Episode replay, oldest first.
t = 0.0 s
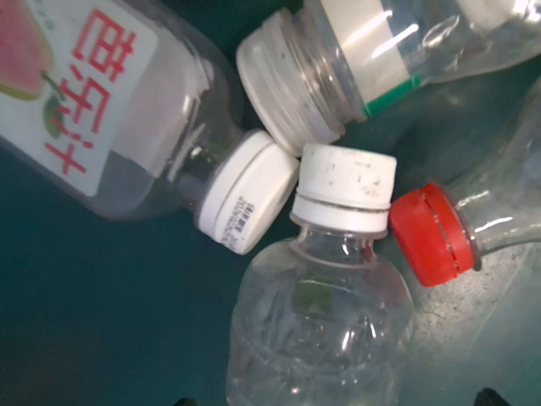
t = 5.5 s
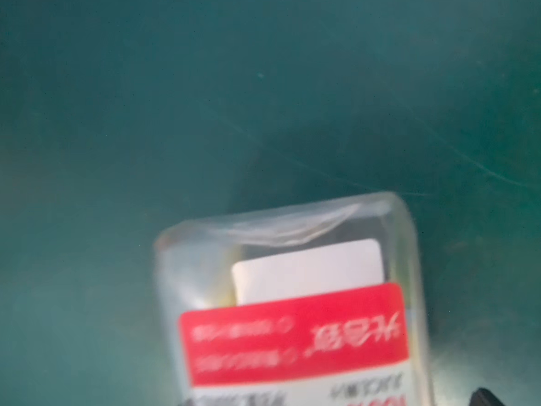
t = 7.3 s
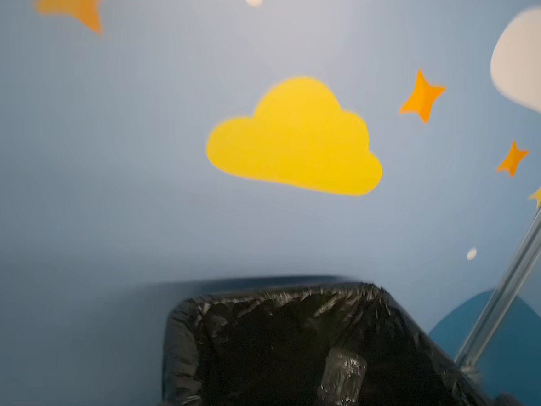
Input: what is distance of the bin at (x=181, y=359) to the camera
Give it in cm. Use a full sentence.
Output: The range from the camera to the bin at (x=181, y=359) is 27.5 centimeters.
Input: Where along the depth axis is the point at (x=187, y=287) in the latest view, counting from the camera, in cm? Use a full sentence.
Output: The depth of the point at (x=187, y=287) in the latest view is 43.5 centimeters.
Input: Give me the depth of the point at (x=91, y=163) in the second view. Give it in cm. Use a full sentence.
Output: The distance between the lens and the point at (x=91, y=163) in the second view is 12.7 centimeters.
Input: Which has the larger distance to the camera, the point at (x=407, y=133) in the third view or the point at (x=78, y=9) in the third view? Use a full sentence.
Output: Seen from the camera, of the point at (x=407, y=133) in the third view and the point at (x=78, y=9) in the third view the further one is the point at (x=407, y=133) in the third view.
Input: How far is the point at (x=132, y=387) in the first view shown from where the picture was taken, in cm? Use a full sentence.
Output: The distance from the camera to the point at (x=132, y=387) in the first view shown is 17.5 centimeters.
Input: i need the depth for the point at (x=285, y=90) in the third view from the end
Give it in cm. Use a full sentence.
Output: The distance between the camera and the point at (x=285, y=90) in the third view from the end comes out to 9.9 centimeters.
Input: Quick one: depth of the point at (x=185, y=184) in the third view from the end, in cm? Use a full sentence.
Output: The point at (x=185, y=184) in the third view from the end has a depth from the camera of 10.6 centimeters.
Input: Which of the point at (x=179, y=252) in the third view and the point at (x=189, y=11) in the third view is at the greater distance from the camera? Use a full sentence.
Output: As for the point at (x=179, y=252) in the third view and the point at (x=189, y=11) in the third view, the farther away is the point at (x=179, y=252) in the third view.
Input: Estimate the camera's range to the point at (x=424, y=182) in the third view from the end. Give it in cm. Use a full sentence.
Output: The estimated depth of the point at (x=424, y=182) in the third view from the end from the camera is 12.3 centimeters.
